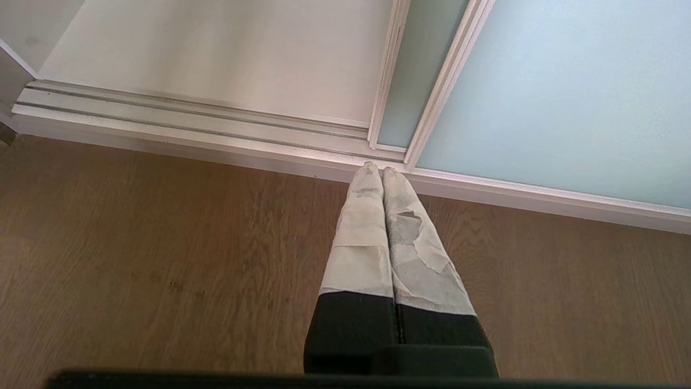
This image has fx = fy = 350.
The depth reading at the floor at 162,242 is 0.69m.
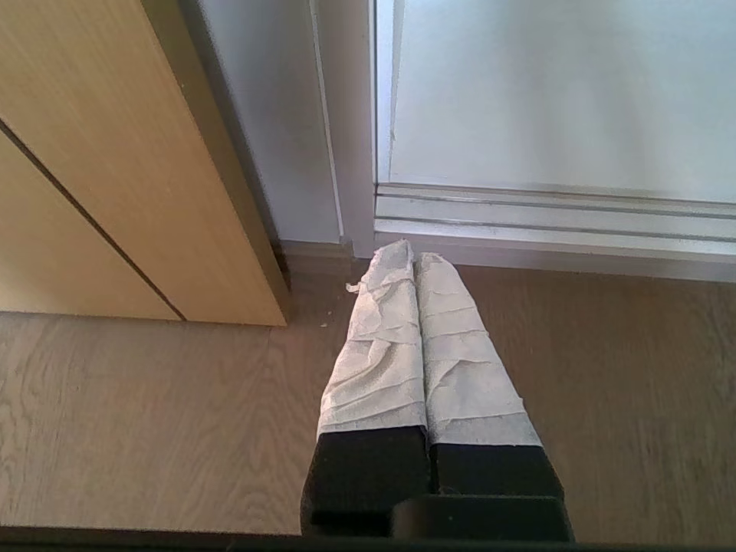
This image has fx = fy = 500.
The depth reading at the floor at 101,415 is 0.69m.
